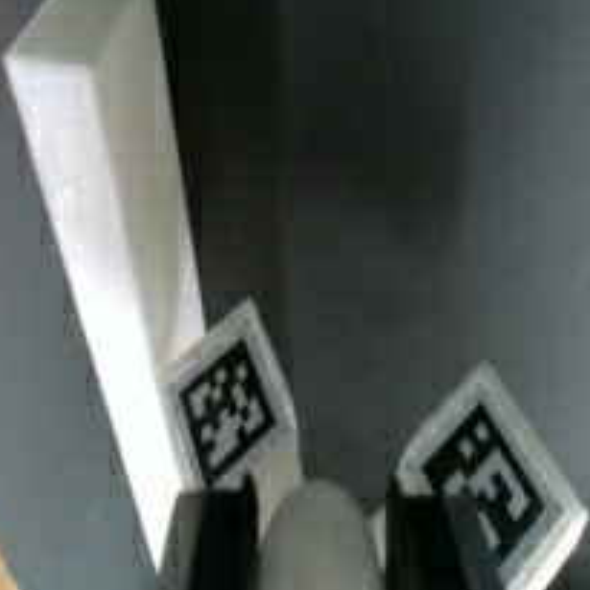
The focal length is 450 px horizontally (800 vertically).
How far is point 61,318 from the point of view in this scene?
0.184 metres

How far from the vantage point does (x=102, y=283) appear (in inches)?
4.69

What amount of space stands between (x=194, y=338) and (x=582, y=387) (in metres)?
0.126

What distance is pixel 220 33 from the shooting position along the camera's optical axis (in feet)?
0.394

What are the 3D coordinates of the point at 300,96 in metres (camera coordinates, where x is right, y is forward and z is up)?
(0.002, 0.123, 0.030)

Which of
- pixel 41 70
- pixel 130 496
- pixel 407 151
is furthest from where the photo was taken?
pixel 130 496

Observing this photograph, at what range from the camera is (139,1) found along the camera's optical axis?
111 millimetres

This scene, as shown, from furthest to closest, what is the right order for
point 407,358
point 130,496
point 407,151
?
point 130,496 → point 407,358 → point 407,151

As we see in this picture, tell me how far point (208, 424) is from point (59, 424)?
0.500 feet

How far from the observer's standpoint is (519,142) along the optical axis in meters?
0.115

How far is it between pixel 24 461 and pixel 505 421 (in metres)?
0.239

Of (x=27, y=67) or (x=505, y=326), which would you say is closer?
(x=27, y=67)

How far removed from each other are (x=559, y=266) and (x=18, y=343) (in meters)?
0.206

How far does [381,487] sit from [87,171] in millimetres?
129

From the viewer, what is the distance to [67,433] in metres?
0.218

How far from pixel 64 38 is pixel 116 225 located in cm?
2.6

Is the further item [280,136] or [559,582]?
[559,582]

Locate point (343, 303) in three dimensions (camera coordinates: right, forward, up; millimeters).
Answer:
(16, 149, -2)

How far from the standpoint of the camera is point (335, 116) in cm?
12.3

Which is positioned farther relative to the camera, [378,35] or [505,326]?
[505,326]

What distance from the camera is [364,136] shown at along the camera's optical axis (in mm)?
123

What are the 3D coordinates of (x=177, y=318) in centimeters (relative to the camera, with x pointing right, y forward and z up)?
(-3.6, 14.0, -0.4)

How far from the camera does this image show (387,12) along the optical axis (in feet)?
0.359
